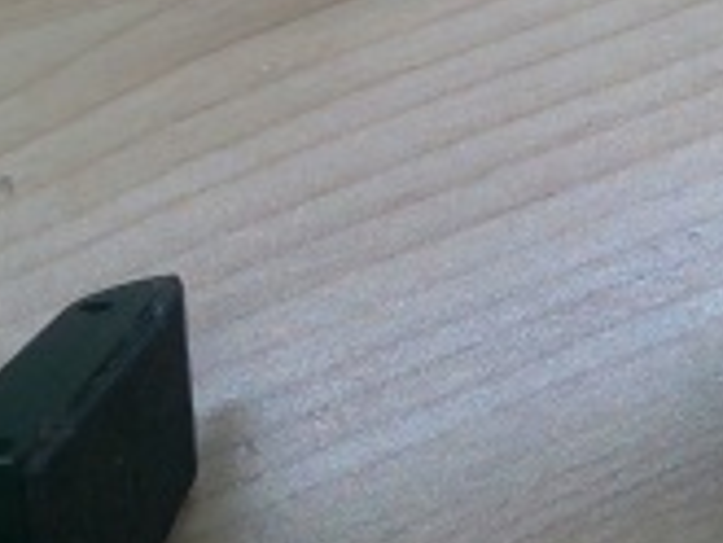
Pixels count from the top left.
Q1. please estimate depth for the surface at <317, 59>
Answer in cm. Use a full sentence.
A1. The depth of the surface at <317, 59> is 13.5 centimeters.

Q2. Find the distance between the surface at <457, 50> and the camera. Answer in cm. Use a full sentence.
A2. The distance from the camera to the surface at <457, 50> is 13.5 centimeters.

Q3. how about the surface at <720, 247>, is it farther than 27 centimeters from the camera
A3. no

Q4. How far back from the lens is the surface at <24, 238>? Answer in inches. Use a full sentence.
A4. Seen from the camera, the surface at <24, 238> lies at a depth of 4.8 inches.

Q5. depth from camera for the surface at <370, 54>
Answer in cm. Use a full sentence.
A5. From the viewpoint of this photo, the surface at <370, 54> is 13.5 centimeters away.

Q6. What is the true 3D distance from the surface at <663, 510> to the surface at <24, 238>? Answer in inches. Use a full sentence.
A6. The segment joining the surface at <663, 510> and the surface at <24, 238> has a length of 3.3 inches.

